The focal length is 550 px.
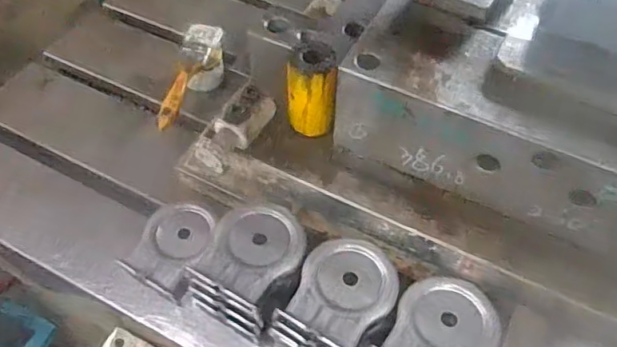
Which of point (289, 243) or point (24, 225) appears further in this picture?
point (24, 225)

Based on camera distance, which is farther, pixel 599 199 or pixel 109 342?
pixel 109 342

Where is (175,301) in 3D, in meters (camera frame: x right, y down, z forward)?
(-0.157, 0.151, 0.645)

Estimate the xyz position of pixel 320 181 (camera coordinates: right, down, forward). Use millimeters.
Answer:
(14, 8, 604)

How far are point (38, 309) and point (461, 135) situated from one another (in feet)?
3.050

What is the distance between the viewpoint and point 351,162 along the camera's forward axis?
587 millimetres

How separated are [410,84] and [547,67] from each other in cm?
12.2

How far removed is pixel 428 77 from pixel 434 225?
0.517 feet

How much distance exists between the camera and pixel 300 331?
0.534 meters

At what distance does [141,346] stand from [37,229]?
201 mm

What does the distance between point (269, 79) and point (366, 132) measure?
179 mm

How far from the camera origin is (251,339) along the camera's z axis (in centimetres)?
61.1

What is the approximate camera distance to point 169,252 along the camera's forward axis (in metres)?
0.665

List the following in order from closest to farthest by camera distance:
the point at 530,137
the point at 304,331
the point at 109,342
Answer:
the point at 530,137 → the point at 304,331 → the point at 109,342

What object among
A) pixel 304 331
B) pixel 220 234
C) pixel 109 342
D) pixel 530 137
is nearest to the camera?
pixel 530 137

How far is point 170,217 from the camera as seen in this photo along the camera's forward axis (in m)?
0.689

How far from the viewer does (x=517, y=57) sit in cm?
49.4

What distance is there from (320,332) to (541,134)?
0.268 meters

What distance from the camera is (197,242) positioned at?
673 millimetres

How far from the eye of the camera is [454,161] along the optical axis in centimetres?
51.2

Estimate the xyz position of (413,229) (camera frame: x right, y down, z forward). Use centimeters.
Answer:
(10.9, 5.8, 56.5)

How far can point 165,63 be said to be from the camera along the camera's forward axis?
0.965 meters

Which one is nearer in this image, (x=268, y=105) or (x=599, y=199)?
(x=599, y=199)
